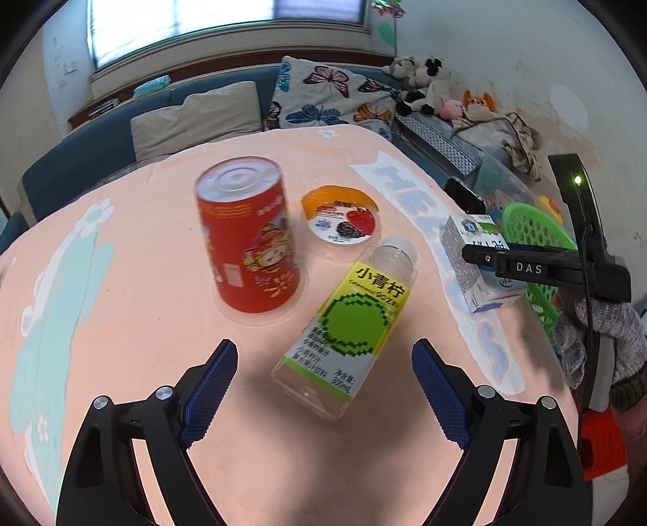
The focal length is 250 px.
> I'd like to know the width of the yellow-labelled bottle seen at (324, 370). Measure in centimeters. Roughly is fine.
5 centimeters
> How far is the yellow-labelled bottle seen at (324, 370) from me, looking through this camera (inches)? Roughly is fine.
6 inches
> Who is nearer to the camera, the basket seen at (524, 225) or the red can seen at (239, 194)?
the red can
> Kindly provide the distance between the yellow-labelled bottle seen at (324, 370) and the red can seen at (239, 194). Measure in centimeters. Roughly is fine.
12 centimeters
